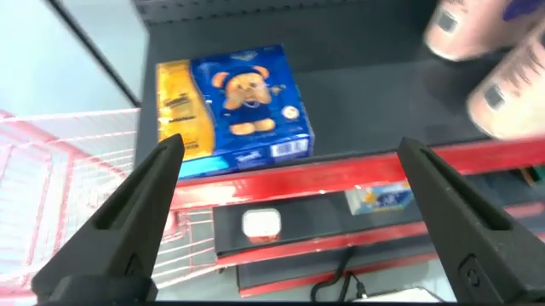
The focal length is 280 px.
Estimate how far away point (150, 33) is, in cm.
43.3
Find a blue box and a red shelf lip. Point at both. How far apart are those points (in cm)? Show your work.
Blue box: pixel (230, 103), depth ≈ 29.8 cm
Red shelf lip: pixel (490, 155), depth ≈ 33.5 cm
Offset in the image plane ≈ 31.8 cm
Depth offset = 33.5 - 29.8 = 3.7 cm
Total distance = sqrt(offset in the image plane^2 + depth offset^2) = sqrt(31.8^2 + 3.7^2) = 32.0 cm
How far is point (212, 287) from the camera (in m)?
1.11
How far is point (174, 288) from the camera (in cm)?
110.6
